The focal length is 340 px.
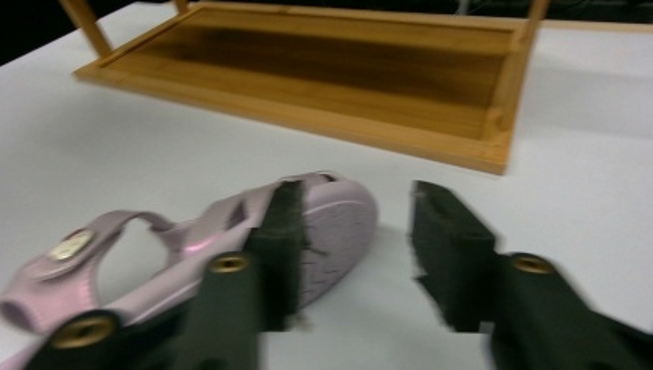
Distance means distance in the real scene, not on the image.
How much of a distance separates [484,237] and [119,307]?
0.11 metres

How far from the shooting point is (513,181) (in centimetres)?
21.9

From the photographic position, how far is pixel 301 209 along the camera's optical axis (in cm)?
8.7

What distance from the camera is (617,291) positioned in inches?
6.41

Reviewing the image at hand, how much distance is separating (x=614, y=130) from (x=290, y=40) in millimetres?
316

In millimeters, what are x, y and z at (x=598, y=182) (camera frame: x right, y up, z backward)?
(168, 1, -209)

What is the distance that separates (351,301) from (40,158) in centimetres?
30.0

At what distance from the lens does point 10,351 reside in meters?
0.18

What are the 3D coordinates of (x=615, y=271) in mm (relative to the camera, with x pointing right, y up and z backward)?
(145, -43, -170)

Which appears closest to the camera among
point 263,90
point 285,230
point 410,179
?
point 285,230

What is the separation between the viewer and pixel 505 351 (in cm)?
6.4

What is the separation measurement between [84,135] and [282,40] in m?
0.23

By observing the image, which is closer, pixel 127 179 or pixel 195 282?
pixel 195 282

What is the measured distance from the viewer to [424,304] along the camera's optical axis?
17.0 centimetres

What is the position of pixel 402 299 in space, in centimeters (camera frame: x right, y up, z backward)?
(3.8, -5.8, -17.3)

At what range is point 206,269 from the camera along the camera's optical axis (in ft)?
0.22

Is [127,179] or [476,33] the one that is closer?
[127,179]

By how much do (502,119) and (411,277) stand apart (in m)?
0.14

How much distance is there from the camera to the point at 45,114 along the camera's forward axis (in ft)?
1.16

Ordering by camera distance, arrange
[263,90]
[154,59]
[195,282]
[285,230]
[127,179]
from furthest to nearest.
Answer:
[154,59] > [263,90] > [127,179] > [195,282] > [285,230]

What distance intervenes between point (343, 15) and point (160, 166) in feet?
0.96

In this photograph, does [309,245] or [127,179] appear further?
[127,179]

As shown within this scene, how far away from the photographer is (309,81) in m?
0.33
